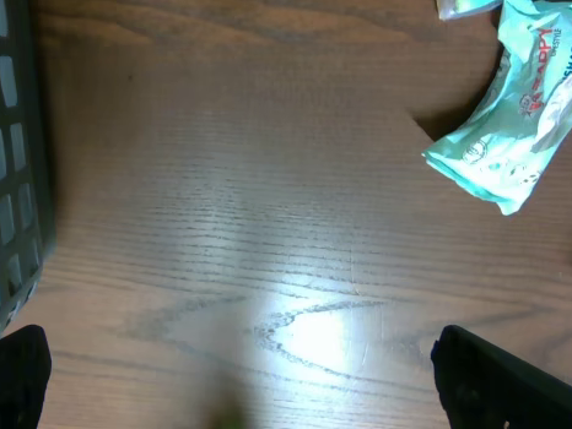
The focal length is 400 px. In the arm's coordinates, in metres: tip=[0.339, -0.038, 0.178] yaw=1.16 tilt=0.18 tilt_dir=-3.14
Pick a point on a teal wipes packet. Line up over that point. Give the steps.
Teal wipes packet: at (562, 38)
Going straight down, the gripper lands at: (256, 178)
Error right in the image ≈ 0.152 m
Error up in the image ≈ 0.086 m
Image right, in the arm's axes = (cos(yaw), sin(yaw)) = (cos(1.16), sin(1.16)) = (0.399, 0.917)
Image up, in the arm's axes = (-sin(yaw), cos(yaw)) = (-0.917, 0.399)
Move = error right * image right + error up * image up = 0.152 * (0.399, 0.917) + 0.086 * (-0.917, 0.399) = (-0.018, 0.174) m
Target = tip + move = (0.339, -0.038) + (-0.018, 0.174) = (0.321, 0.136) m
Distance to move = sqrt((-0.018)^2 + 0.174^2) = 0.175 m
Lined up before moving (within 0.02 m)? 0.175 >= 0.02, so no
